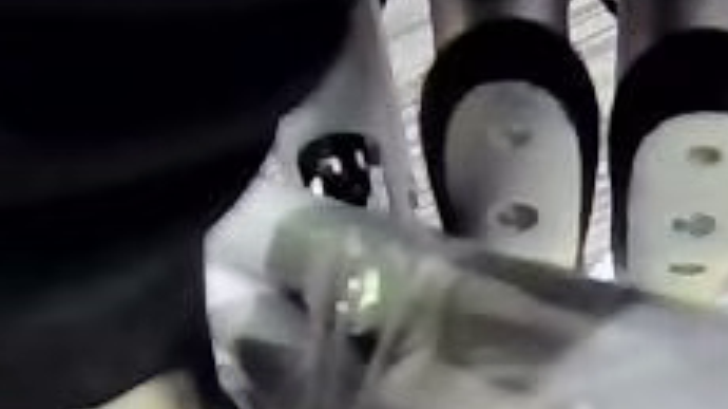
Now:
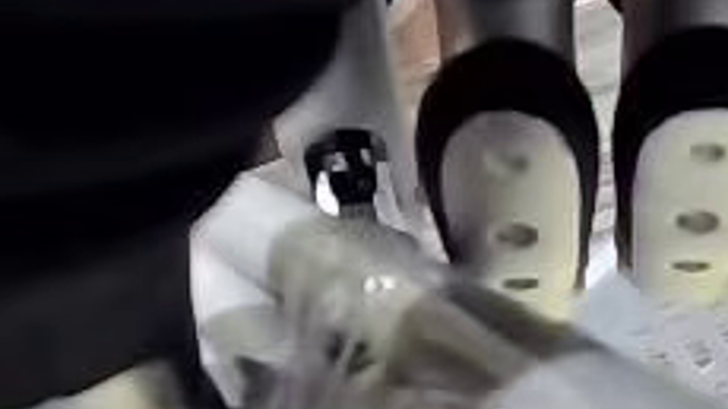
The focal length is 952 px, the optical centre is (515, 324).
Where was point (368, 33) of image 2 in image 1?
on the gripper
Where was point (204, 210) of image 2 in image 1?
on the gripper
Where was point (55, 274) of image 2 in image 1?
on the gripper
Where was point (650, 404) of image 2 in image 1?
moved
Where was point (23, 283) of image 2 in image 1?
on the gripper
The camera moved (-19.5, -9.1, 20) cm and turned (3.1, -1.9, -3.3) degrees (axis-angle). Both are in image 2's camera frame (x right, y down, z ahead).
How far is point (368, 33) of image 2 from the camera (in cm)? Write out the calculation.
Same point in image 1: it moves with the camera, so can't triangulate
Depth by eye ≈ 11.4 cm
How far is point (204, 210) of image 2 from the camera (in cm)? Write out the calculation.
Same point in image 1: it moves with the camera, so can't triangulate
Depth by eye ≈ 7.1 cm
